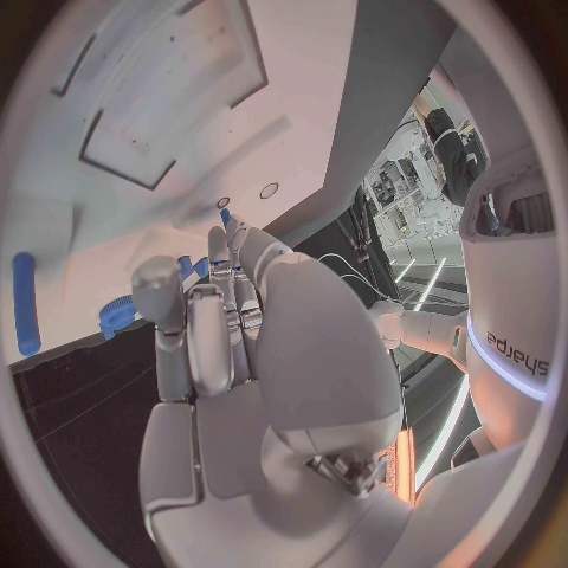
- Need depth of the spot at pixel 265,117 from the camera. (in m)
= 0.079
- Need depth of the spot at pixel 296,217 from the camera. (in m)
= 0.313
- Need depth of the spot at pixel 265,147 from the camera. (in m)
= 0.102
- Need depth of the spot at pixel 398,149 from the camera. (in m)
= 1.547
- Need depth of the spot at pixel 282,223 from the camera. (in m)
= 0.296
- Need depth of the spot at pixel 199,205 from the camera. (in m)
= 0.114
